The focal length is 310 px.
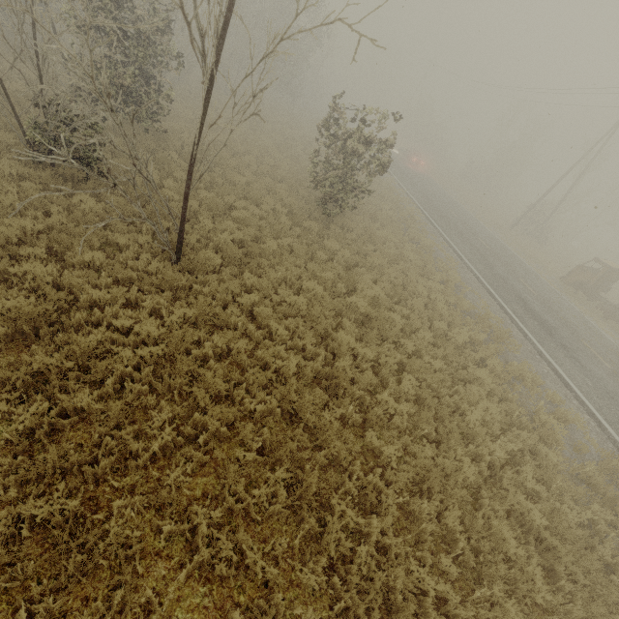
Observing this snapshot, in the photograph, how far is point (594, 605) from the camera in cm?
524

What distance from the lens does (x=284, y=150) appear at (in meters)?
19.7

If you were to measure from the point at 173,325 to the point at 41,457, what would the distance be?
318 centimetres

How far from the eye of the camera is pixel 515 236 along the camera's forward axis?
26.0m

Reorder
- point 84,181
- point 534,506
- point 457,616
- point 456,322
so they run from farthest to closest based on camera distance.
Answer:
1. point 456,322
2. point 84,181
3. point 534,506
4. point 457,616

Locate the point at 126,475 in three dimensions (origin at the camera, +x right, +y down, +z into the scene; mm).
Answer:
(-2727, 2468, 4605)

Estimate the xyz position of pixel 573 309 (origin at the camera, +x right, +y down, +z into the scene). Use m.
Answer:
(15.01, -0.03, 17.62)

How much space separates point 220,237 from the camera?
32.7 ft

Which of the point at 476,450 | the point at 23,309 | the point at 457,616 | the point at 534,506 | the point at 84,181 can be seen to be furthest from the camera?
the point at 84,181

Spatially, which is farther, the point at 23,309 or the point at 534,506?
the point at 534,506

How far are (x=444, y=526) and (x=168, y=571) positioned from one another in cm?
454

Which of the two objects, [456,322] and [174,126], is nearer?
[456,322]

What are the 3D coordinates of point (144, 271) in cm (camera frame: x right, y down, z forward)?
(-410, -95, 769)

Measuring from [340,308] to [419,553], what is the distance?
20.0 ft

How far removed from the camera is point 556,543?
5762mm

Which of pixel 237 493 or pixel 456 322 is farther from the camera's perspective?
pixel 456 322

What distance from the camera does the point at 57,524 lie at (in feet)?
12.3

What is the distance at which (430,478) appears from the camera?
5820mm

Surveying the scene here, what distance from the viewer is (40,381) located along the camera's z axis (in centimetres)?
512

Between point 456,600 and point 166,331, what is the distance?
21.8ft
